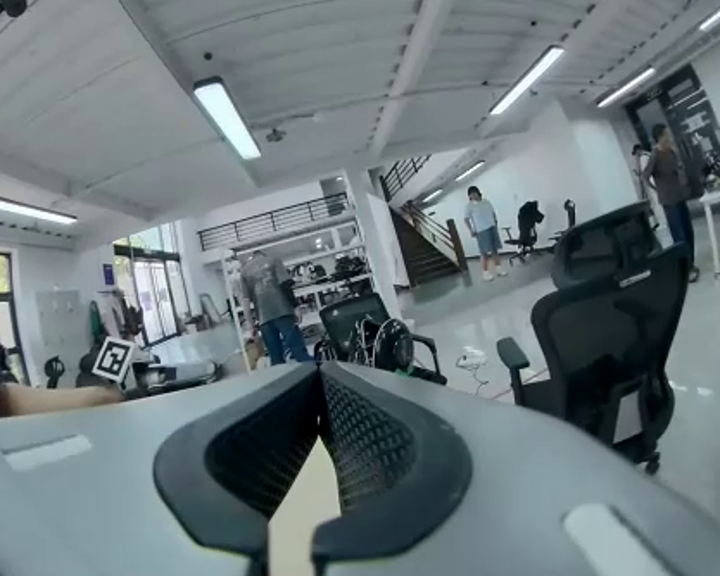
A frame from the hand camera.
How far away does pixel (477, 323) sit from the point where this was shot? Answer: About 3.355 metres.
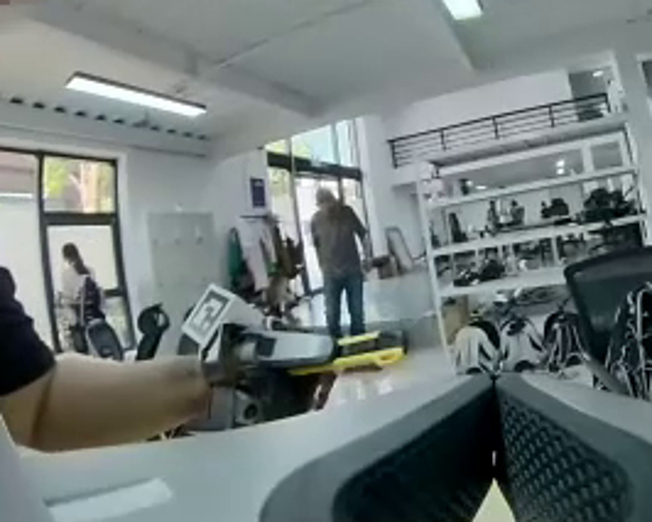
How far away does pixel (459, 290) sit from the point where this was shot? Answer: About 3.047 metres.
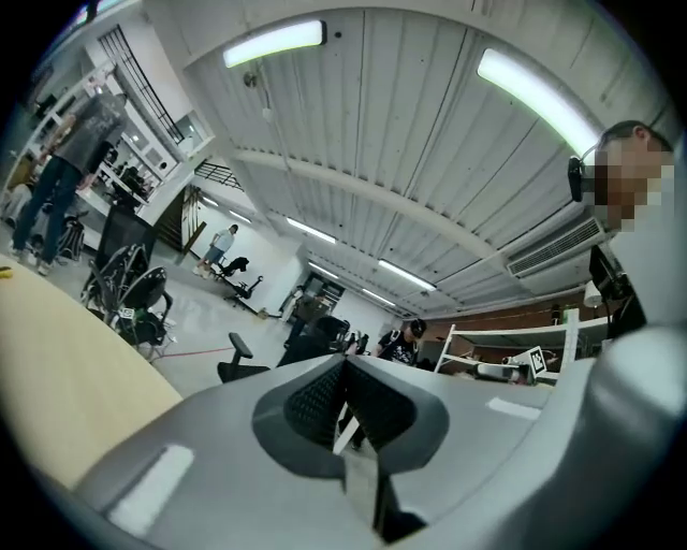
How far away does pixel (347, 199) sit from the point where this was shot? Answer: About 2.529 metres.
